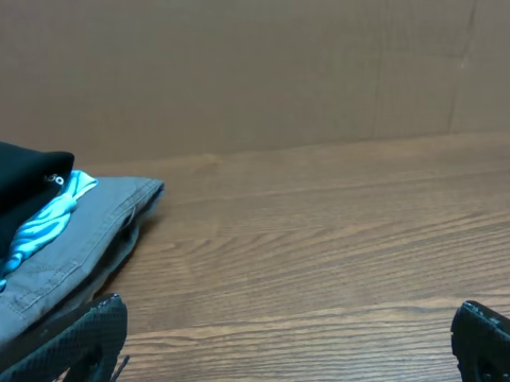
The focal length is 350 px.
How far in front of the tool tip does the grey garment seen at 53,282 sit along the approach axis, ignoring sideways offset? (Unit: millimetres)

132 millimetres

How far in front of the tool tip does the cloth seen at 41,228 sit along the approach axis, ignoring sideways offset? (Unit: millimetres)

195 millimetres

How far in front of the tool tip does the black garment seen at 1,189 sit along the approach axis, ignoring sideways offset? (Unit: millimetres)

188 millimetres

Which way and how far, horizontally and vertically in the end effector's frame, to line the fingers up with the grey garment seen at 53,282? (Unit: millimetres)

182 millimetres to the left; 105 millimetres down

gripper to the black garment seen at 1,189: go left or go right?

left

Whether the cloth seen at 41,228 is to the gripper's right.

no

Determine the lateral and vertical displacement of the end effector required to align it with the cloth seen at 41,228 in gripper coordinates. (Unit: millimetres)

229 millimetres to the left; 96 millimetres down

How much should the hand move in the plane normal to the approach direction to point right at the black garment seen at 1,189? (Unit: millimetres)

244 millimetres to the left; 52 millimetres down

